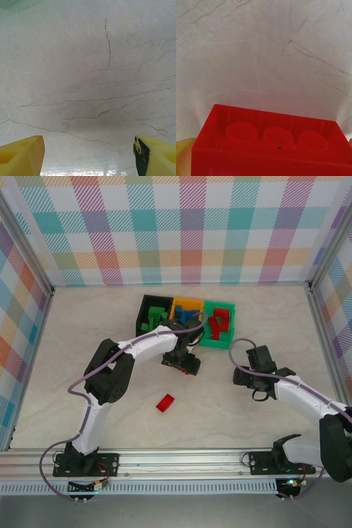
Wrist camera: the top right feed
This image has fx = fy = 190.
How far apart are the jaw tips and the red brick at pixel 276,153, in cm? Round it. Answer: 2
